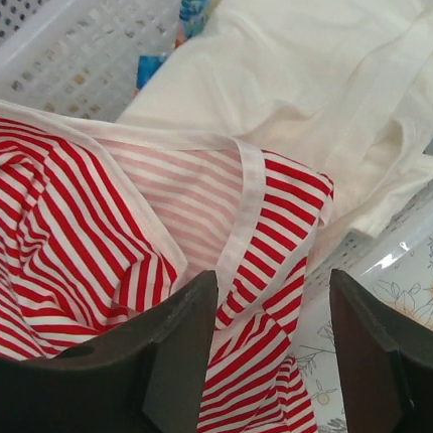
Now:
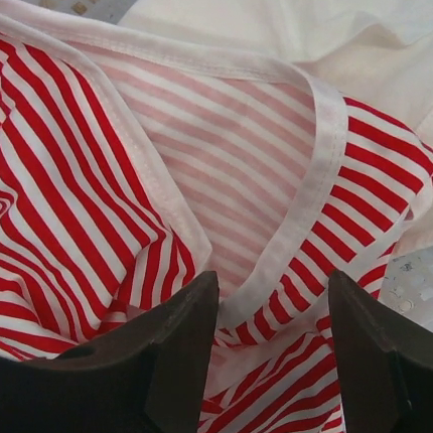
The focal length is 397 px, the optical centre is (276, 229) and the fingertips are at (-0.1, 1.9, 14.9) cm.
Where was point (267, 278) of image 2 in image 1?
[223, 282]
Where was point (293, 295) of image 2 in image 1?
[243, 292]
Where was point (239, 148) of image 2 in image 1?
[200, 195]
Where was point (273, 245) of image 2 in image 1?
[224, 257]
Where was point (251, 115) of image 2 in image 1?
[207, 172]
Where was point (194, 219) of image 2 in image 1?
[175, 243]
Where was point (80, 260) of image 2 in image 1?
[89, 277]
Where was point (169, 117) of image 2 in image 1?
[151, 181]
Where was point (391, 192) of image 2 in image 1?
[302, 210]
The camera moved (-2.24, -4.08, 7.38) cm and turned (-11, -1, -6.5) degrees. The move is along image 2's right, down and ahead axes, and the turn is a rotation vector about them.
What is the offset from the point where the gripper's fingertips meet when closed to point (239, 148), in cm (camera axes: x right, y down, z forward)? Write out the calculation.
In image 1: (200, 195)
Lens distortion: small
Without the rotation = (200, 195) rotated by (11, 1, 6.5) degrees = (213, 108)
Parallax in y = 108 − 148 = -40 px
Pixels from centre = 108 − 229 = -121 px
Depth = (focal length × move down − pixels from centre × move ahead) / parallax = (397 × (-4.08) − (-121) × 7.38) / (-40) = (-1619.76 − (-892.98)) / (-40) = -726.78 / (-40) = 18.2 cm
Right of the camera = (x − centre x) × depth / focal length = (239 − 276) × 18.2 / 397 = -1.7 cm
Down from the camera = (y − centre y) × depth / focal length = (148 − 229) × 18.2 / 397 = -3.7 cm
From the fingertips = (right, down, depth) − fingertips = (-1.7, -3.7, 18.2) − (-0.1, 1.9, 14.9) = (-1.6, -5.6, 3.3) cm
Between the fingers? no
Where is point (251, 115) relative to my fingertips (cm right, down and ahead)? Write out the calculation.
In image 1: (207, 172)
Lens distortion: small
Without the rotation = (207, 172) rotated by (11, 1, 6.5) degrees = (223, 84)
Parallax in y = 84 − 115 = -31 px
Pixels from centre = 84 − 229 = -145 px
Depth = (focal length × move down − pixels from centre × move ahead) / parallax = (397 × (-4.08) − (-145) × 7.38) / (-31) = (-1619.76 − (-1070.1)) / (-31) = -549.66 / (-31) = 17.7 cm
Right of the camera = (x − centre x) × depth / focal length = (251 − 276) × 17.7 / 397 = -1.1 cm
Down from the camera = (y − centre y) × depth / focal length = (115 − 229) × 17.7 / 397 = -5.1 cm
From the fingertips = (right, down, depth) − fingertips = (-1.1, -5.1, 17.7) − (-0.1, 1.9, 14.9) = (-1.0, -7.0, 2.8) cm
Between the fingers? no
